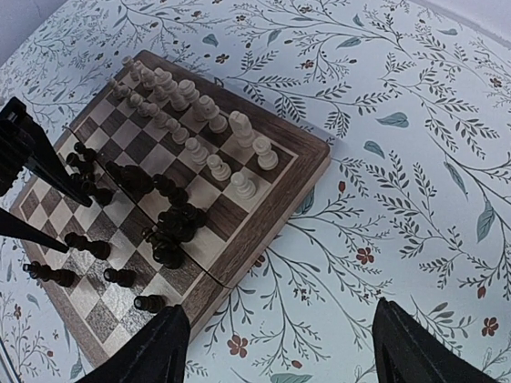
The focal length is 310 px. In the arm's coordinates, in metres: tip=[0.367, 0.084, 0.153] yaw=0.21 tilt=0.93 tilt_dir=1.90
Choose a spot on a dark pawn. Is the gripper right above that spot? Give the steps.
Dark pawn: at (100, 248)
Going straight down, the gripper lands at: (308, 314)
Offset right in the image ≈ -0.177 m
Offset up in the image ≈ 0.048 m
Image right, in the arm's axes = (cos(yaw), sin(yaw)) = (cos(0.21), sin(0.21)) = (0.978, 0.208)
Image up, in the arm's axes = (-sin(yaw), cos(yaw)) = (-0.208, 0.978)
Move = offset right × image right + offset up × image up = -0.177 × (0.978, 0.208) + 0.048 × (-0.208, 0.978) = (-0.183, 0.010) m
Target = tip + move = (0.367, 0.084) + (-0.183, 0.010) = (0.184, 0.094) m
Length of the move = √((-0.183)² + 0.010²) = 0.183 m
Lined up (within 0.02 m)? 0.183 ≥ 0.02, so no
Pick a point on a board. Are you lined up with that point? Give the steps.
Board: at (223, 250)
Going straight down, the gripper lands at: (308, 314)
Offset right in the image ≈ -0.062 m
Offset up in the image ≈ 0.050 m
Image right, in the arm's axes = (cos(yaw), sin(yaw)) = (cos(0.21), sin(0.21)) = (0.978, 0.208)
Image up, in the arm's axes = (-sin(yaw), cos(yaw)) = (-0.208, 0.978)
Move = offset right × image right + offset up × image up = -0.062 × (0.978, 0.208) + 0.050 × (-0.208, 0.978) = (-0.071, 0.036) m
Target = tip + move = (0.367, 0.084) + (-0.071, 0.036) = (0.296, 0.120) m
Length of the move = √((-0.071)² + 0.036²) = 0.080 m
Lined up (within 0.02 m)? 0.080 ≥ 0.02, so no
